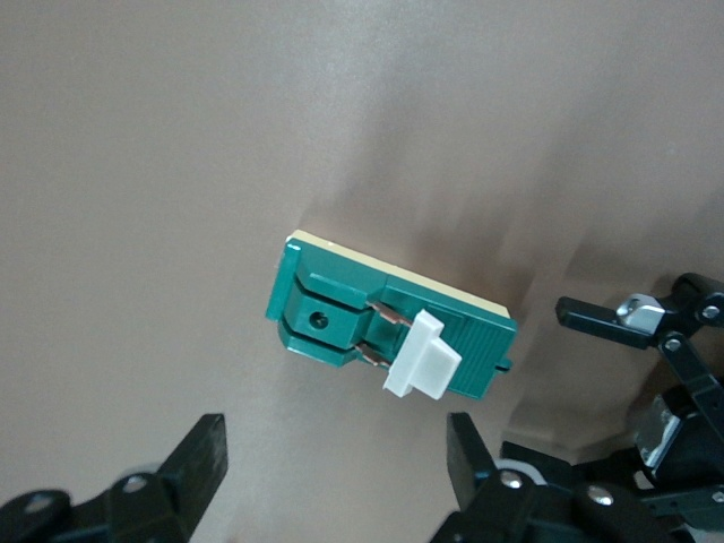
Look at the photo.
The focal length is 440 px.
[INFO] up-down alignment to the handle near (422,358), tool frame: 2.1 centimetres up
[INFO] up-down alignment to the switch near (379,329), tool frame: 2.8 centimetres up
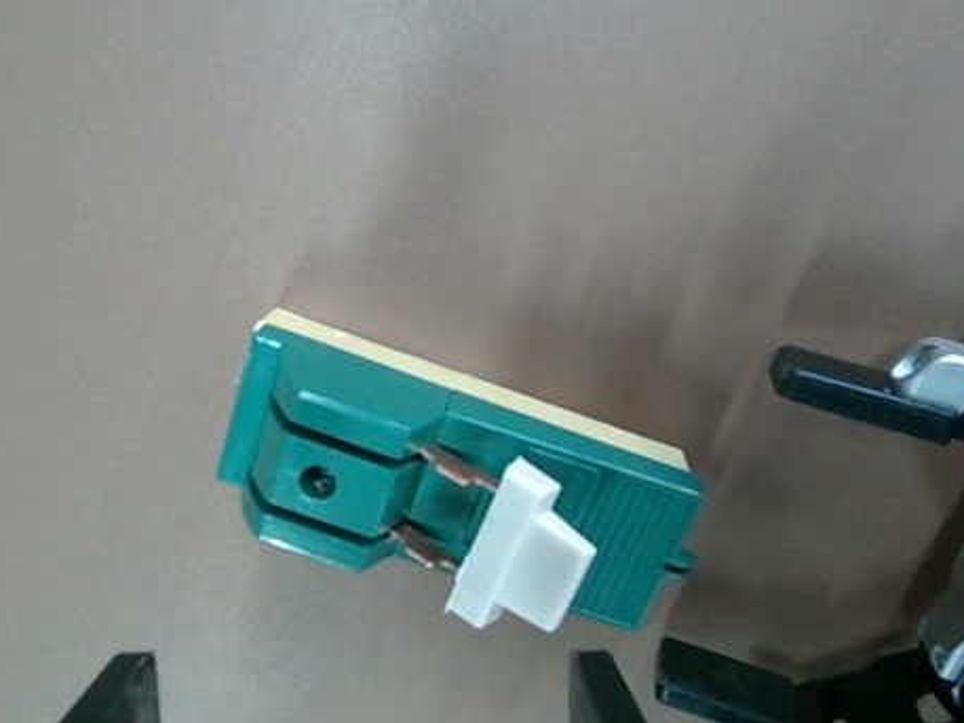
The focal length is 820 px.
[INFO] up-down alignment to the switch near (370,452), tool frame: 4.3 centimetres up
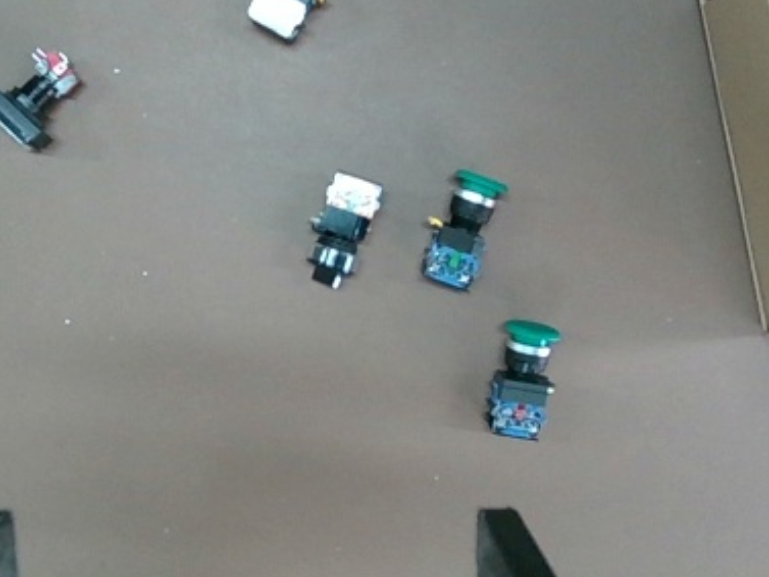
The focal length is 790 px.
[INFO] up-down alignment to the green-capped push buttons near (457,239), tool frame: 2.5 centimetres up
